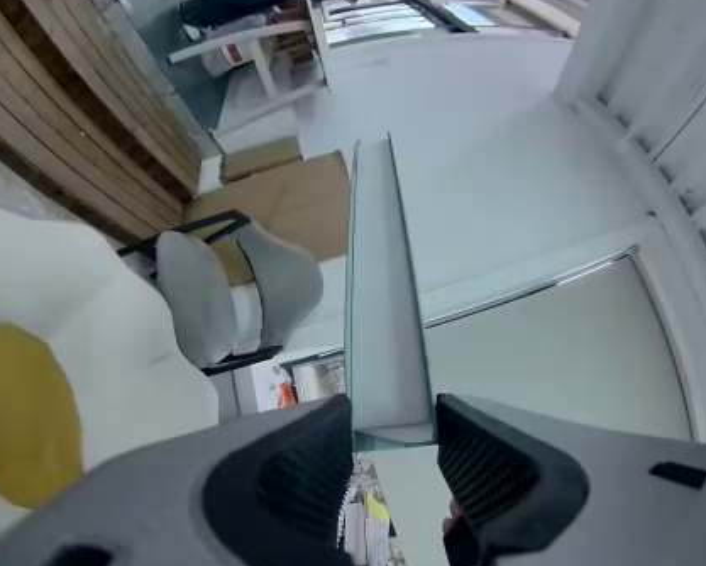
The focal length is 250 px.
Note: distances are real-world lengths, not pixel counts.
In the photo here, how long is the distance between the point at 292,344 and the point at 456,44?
2.779 m

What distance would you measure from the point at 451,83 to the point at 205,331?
2.083 metres

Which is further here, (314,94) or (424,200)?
(314,94)

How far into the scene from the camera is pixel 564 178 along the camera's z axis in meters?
1.052

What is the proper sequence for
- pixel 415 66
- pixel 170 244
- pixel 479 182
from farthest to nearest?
pixel 415 66 → pixel 479 182 → pixel 170 244

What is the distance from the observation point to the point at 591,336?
2.670ft

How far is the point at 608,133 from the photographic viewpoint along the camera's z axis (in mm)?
1013

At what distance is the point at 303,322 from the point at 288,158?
927 millimetres

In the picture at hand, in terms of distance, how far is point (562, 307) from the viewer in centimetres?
90.8

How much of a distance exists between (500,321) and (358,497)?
2.946 ft

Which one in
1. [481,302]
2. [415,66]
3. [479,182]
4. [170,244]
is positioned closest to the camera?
[170,244]

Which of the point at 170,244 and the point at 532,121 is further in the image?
the point at 532,121

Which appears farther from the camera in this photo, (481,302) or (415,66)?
(415,66)

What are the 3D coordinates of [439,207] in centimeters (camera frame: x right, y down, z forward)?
(40.2, -35.8, 113.0)

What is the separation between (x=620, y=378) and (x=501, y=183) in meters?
1.071

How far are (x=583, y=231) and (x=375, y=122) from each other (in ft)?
4.370

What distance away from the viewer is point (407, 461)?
3.273ft

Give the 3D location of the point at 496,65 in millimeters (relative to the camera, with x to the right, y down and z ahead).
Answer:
(1127, -1813, 1494)

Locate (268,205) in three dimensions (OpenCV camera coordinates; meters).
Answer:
(-0.436, -0.386, 1.261)

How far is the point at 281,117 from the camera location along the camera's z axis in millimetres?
1355

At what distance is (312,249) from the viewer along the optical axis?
1159 millimetres

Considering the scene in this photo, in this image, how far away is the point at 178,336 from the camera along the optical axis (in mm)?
653

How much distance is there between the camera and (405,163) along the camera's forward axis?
125.5cm
